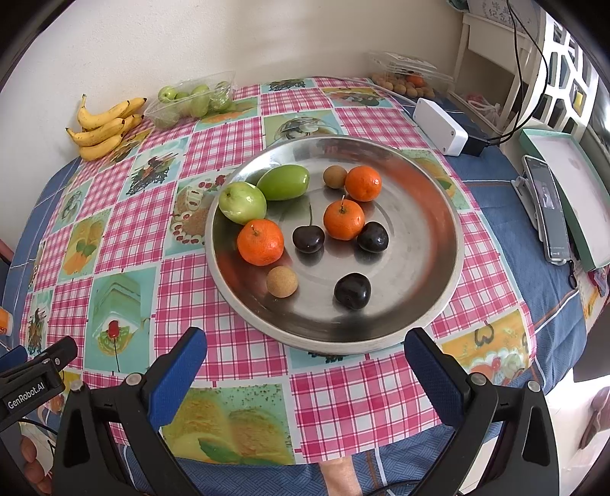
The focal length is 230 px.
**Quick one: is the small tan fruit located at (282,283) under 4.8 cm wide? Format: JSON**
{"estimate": true}

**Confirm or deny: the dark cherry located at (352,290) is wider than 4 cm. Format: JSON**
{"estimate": false}

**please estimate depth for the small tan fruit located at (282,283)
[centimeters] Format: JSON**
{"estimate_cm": 17.9}

